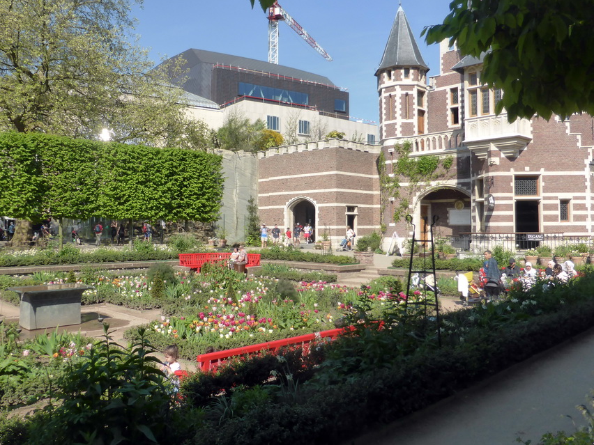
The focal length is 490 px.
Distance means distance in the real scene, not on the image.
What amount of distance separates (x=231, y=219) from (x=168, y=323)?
2506 centimetres

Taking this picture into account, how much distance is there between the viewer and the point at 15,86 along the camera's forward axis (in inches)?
776

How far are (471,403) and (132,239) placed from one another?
22.3 meters

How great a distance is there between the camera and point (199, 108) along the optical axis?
50.1 meters

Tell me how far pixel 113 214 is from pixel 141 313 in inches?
552

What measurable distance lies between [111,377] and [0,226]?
36939mm

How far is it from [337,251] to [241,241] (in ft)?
27.8

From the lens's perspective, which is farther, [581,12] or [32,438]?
[581,12]

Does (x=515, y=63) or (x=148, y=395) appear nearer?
(x=148, y=395)

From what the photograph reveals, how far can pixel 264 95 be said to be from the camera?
58787mm

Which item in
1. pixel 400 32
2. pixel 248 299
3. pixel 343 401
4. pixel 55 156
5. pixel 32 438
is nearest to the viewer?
pixel 32 438

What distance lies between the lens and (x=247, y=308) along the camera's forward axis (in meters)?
9.69

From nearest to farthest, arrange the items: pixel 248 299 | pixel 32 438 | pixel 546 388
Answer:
pixel 32 438 → pixel 546 388 → pixel 248 299

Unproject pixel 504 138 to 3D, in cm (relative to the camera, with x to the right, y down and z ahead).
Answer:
(867, -354, 2069)

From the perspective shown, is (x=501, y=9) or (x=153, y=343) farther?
(x=153, y=343)

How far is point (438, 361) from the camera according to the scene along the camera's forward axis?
5.12 metres

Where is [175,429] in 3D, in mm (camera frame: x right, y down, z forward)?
(-867, 1471, 3492)

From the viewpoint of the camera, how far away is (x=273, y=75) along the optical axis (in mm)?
59928

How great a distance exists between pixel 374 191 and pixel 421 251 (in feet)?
31.9

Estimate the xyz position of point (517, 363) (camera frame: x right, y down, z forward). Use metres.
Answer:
(2.78, 1.78, 6.33)

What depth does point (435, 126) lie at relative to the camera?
1122 inches

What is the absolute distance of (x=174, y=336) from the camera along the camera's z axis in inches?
322

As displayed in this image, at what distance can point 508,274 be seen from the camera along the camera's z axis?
1408cm
